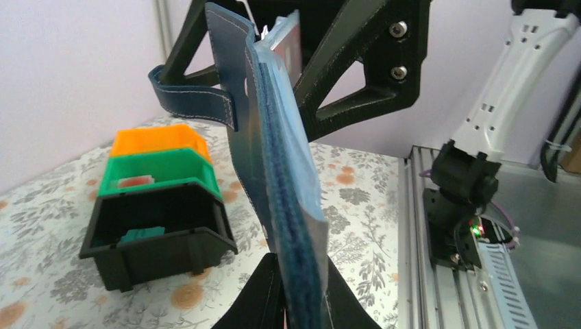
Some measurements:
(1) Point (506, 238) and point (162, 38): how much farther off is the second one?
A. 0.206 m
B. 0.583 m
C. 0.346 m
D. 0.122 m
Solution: C
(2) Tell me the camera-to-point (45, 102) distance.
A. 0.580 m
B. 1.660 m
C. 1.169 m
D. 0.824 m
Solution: A
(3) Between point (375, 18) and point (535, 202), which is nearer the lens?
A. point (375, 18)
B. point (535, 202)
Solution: A
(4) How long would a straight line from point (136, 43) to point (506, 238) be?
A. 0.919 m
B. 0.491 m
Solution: A
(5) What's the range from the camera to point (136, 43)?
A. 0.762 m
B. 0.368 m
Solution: A
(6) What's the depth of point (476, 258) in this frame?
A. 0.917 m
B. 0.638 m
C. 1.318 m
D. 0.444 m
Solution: D
